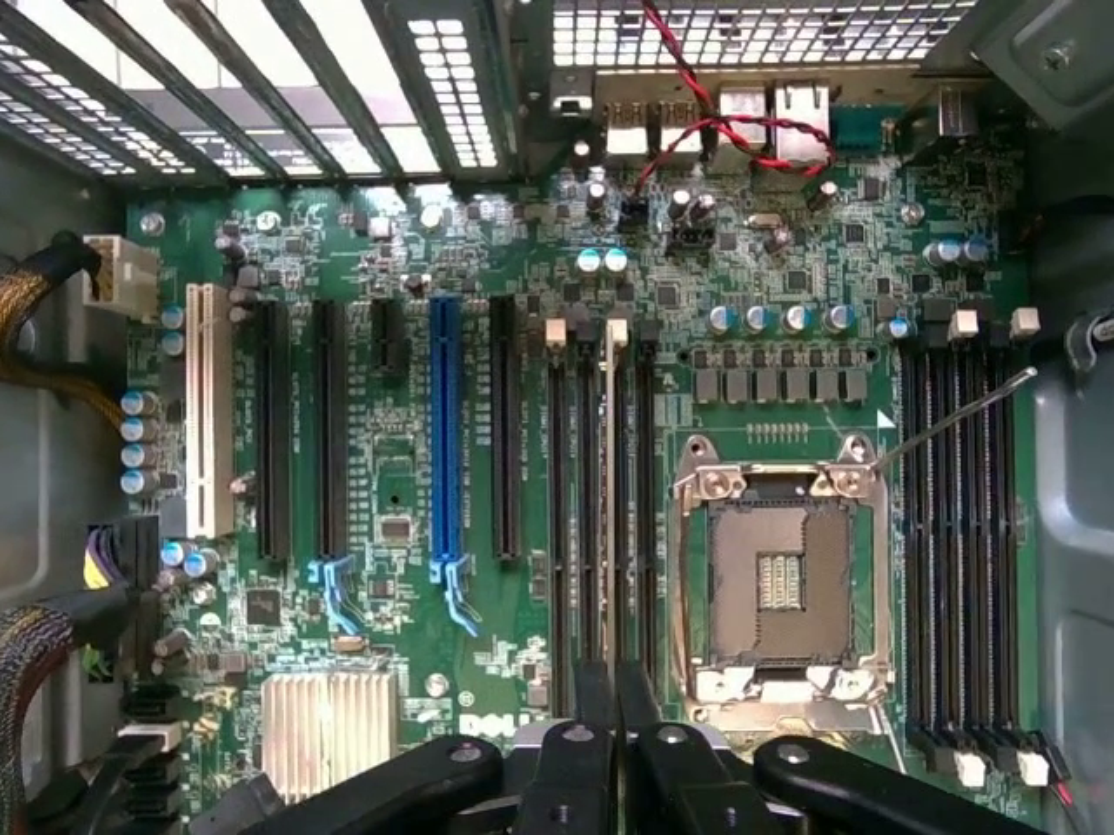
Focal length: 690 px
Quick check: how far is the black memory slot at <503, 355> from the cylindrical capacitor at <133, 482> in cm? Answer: approx 13.5 cm
